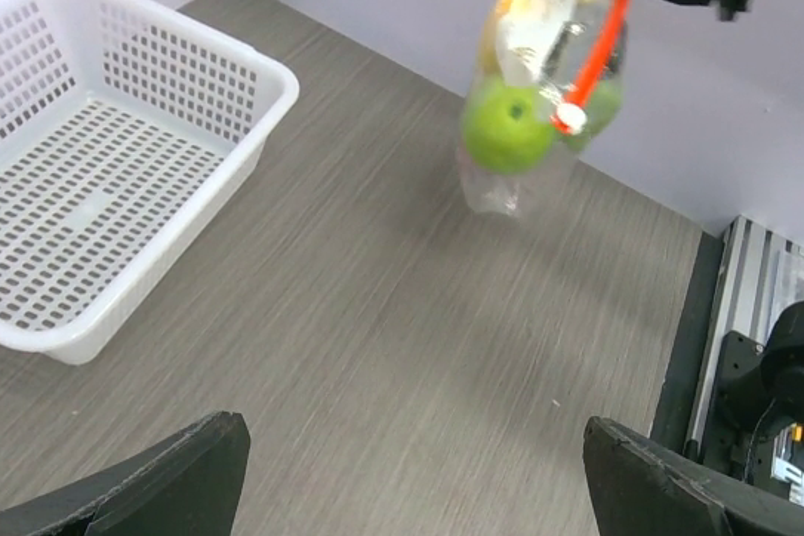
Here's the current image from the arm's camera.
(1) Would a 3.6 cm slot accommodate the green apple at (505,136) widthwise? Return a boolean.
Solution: false
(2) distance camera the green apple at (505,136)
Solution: About 443 mm.
